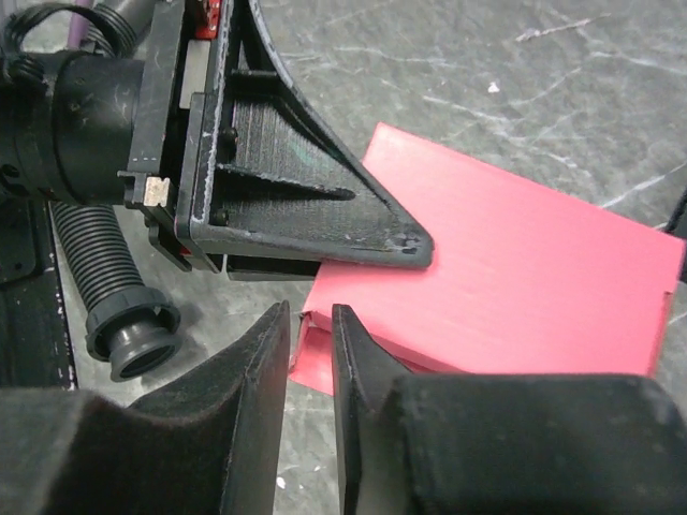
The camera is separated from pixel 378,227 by 16.5 centimeters.
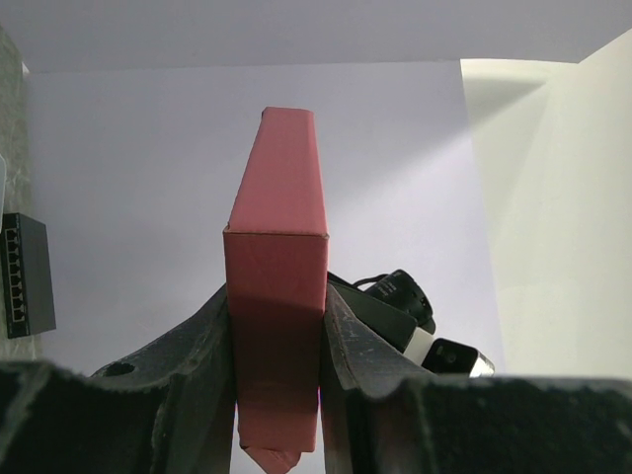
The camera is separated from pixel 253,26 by 74.3 centimeters.
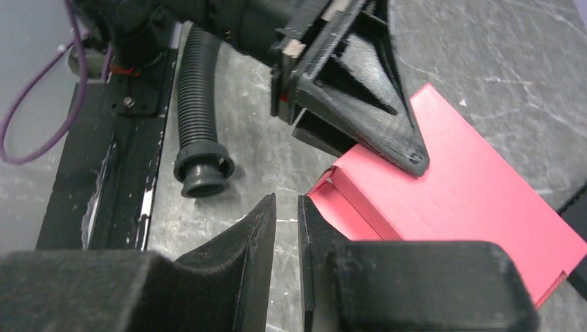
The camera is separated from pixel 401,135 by 16.3 centimeters.
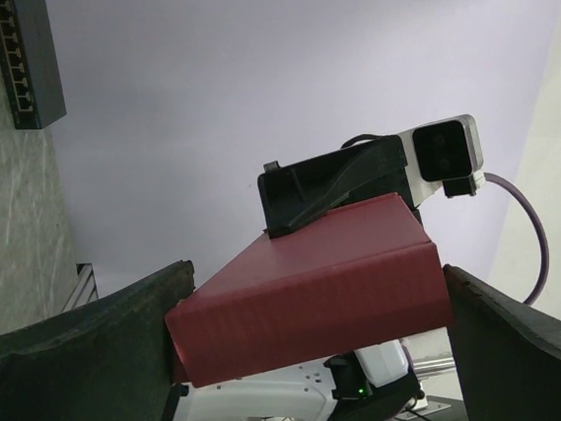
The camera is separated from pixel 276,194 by 27.4 centimeters.
